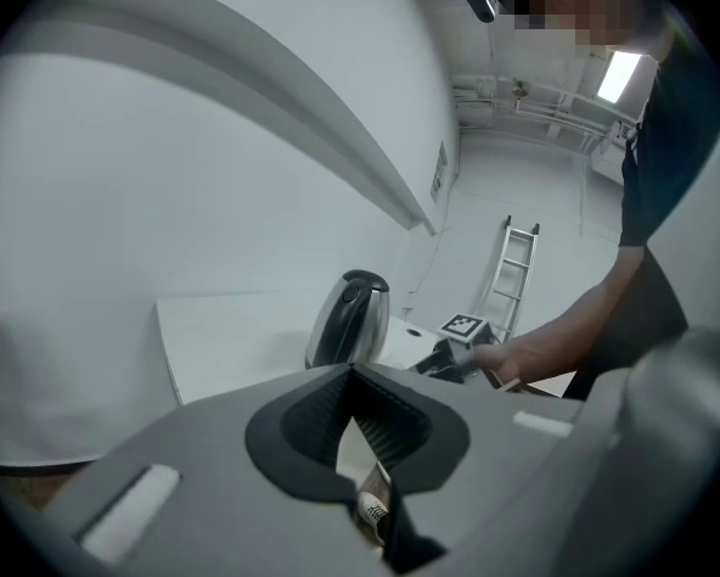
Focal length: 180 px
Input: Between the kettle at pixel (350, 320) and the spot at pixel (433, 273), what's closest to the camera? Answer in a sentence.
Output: Of the kettle at pixel (350, 320) and the spot at pixel (433, 273), the one in front from the camera's view is the kettle at pixel (350, 320).
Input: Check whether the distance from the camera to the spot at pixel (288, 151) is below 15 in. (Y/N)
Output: N
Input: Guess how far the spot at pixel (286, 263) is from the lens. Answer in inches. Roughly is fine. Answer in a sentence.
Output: The distance from the camera to the spot at pixel (286, 263) is 27 in.
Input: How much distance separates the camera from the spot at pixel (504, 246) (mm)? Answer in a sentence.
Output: Seen from the camera, the spot at pixel (504, 246) lies at a depth of 1664 mm.
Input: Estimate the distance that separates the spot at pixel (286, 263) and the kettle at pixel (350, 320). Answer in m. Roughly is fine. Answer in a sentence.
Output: The spot at pixel (286, 263) and the kettle at pixel (350, 320) are 0.54 m apart.
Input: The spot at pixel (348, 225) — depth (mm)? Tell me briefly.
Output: The depth of the spot at pixel (348, 225) is 911 mm.
